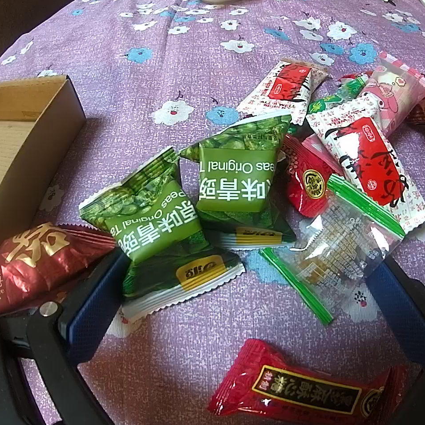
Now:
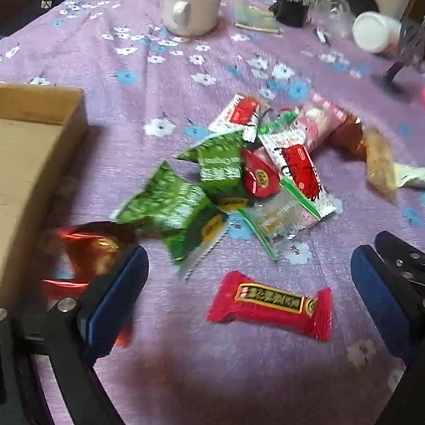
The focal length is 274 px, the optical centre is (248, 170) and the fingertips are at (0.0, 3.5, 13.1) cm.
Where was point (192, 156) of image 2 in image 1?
[195, 156]
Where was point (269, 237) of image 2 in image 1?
[312, 285]
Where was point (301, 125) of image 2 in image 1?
[373, 97]
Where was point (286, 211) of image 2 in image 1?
[346, 235]
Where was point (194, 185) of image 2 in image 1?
[186, 200]
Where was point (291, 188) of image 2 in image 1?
[352, 194]
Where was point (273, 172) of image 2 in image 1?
[331, 170]
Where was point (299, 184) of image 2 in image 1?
[368, 183]
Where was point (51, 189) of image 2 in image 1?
[30, 203]
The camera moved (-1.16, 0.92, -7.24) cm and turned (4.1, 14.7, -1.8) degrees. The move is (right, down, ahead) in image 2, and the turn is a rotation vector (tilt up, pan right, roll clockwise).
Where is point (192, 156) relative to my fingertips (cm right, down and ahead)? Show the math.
Match in image 1: (195, 156)
Lens distortion: small
With the camera's turn undone = (195, 156) rotated by (-4.1, -14.7, 1.8) degrees = (117, 172)
Disparity in x = 117 - 192 = -75 px
Pixels from centre = 117 - 248 = -131 px
Depth = (focal length * move right - pixels from centre * move ahead) / disparity = (274 * (-1.16) - (-131) * (-7.24)) / (-75) = (-317.84 - 948.44) / (-75) = -1266.28 / (-75) = 16.9 cm
Right of the camera = (x - centre x) * depth / focal length = (192 - 248) * 16.9 / 274 = -3.5 cm
Down from the camera = (y - centre y) * depth / focal length = (156 - 170) * 16.9 / 274 = -0.9 cm
From the fingertips = (right, down, depth) - fingertips = (-3.5, -0.9, 16.9) - (0.0, 3.5, 13.1) = (-3.5, -4.4, 3.8) cm
Between the fingers? no
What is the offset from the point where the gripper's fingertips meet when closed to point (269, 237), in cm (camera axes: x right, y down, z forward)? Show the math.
Match in image 1: (312, 285)
Lens distortion: large, but it mostly cancels out here
With the camera's turn undone = (312, 285) rotated by (-4.1, -14.7, 1.8) degrees = (238, 307)
Disparity in y = 307 - 237 = 70 px
Pixels from centre = 307 - 170 = 137 px
Depth = (focal length * move down - pixels from centre * move ahead) / disparity = (274 * 0.92 - 137 * (-7.24)) / 70 = (252.08 - (-991.88)) / 70 = 1243.96 / 70 = 17.8 cm
Right of the camera = (x - centre x) * depth / focal length = (269 - 248) * 17.8 / 274 = 1.4 cm
Down from the camera = (y - centre y) * depth / focal length = (237 - 170) * 17.8 / 274 = 4.4 cm
From the fingertips = (right, down, depth) - fingertips = (1.4, 4.4, 17.8) - (0.0, 3.5, 13.1) = (1.4, 0.9, 4.7) cm
Between the fingers? no
